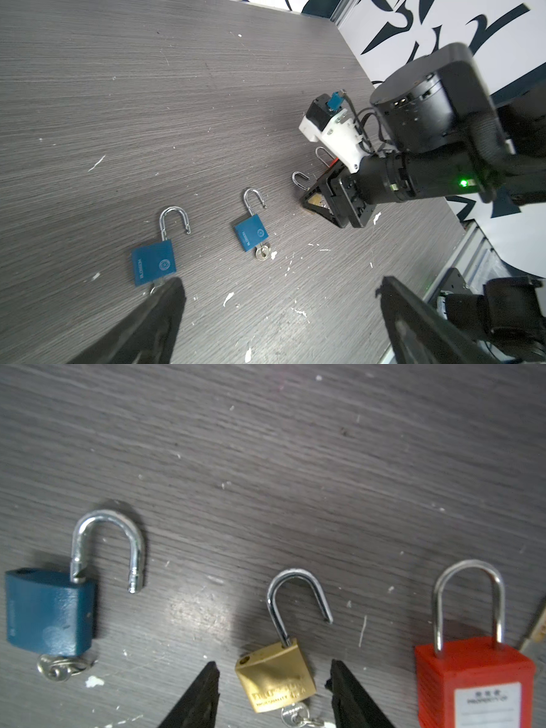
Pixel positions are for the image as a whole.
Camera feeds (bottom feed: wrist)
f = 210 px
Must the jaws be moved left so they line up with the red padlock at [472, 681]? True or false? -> False
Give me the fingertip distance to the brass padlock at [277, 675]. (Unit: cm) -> 1
